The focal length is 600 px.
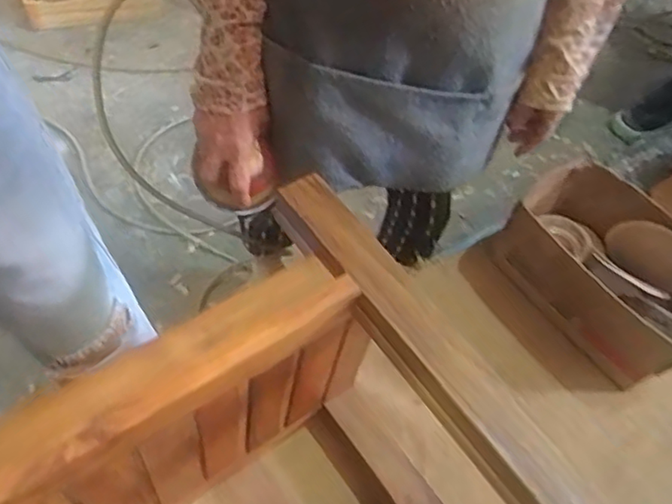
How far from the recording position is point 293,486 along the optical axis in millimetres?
694

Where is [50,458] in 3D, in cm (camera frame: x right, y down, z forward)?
(-18.8, 13.6, 39.0)

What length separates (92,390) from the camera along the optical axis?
0.43 m

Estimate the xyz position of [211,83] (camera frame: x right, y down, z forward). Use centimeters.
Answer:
(-12.6, -17.0, 60.1)

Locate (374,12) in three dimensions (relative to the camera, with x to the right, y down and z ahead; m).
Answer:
(0.035, -0.220, 0.547)

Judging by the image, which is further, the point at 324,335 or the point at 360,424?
the point at 360,424

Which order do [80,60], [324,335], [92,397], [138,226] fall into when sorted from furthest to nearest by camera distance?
[80,60]
[138,226]
[324,335]
[92,397]

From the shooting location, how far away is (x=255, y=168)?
65.3 centimetres

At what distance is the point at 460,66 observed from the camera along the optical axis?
0.60 meters

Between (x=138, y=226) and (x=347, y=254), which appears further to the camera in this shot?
(x=138, y=226)

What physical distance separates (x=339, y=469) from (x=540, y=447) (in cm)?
33.3

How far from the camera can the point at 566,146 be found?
5.766ft

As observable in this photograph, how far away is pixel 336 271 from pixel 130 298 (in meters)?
0.31

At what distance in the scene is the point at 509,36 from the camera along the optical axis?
0.61 metres

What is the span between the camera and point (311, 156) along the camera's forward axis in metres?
0.66

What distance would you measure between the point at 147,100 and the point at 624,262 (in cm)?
123.7

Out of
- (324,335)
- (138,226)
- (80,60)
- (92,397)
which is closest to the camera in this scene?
(92,397)

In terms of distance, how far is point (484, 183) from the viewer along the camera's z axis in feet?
5.23

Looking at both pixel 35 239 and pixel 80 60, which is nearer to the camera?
pixel 35 239

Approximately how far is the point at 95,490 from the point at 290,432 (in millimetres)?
291

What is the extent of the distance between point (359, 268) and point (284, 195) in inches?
3.92

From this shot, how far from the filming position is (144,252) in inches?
50.74

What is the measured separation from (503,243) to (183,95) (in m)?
1.03
